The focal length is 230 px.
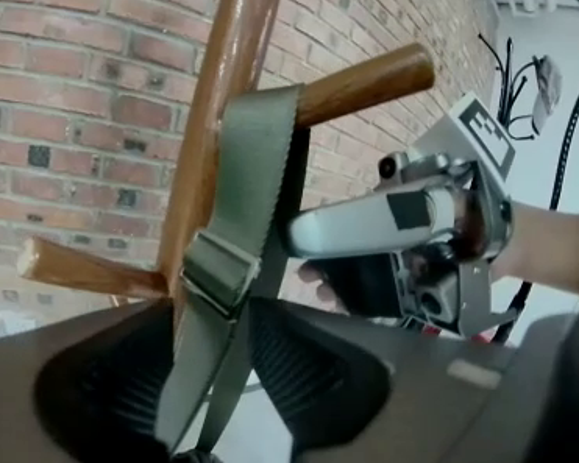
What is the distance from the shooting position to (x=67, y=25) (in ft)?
0.55

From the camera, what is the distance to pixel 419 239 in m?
0.12

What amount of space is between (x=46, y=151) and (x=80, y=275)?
1.294 ft

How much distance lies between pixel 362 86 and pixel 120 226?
490mm

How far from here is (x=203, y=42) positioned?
320 mm

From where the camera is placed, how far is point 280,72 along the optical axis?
44.0 cm

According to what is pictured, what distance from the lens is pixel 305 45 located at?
44.2cm

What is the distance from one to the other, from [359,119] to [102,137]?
2.160ft

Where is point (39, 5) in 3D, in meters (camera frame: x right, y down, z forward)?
(-0.360, -0.350, 0.115)

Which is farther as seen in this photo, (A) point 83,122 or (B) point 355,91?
(A) point 83,122

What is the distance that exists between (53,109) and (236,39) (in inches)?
15.40

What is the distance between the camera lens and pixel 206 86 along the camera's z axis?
0.320 feet

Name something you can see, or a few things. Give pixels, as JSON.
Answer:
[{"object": "olive backpack strap", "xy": [247, 190]}]

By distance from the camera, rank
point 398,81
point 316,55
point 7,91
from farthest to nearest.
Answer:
point 316,55 → point 7,91 → point 398,81

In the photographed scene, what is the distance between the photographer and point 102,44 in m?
0.22

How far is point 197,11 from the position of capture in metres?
0.28

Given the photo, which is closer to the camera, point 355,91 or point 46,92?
point 355,91

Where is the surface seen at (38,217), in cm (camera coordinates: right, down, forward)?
(-46.5, -0.4, 28.1)
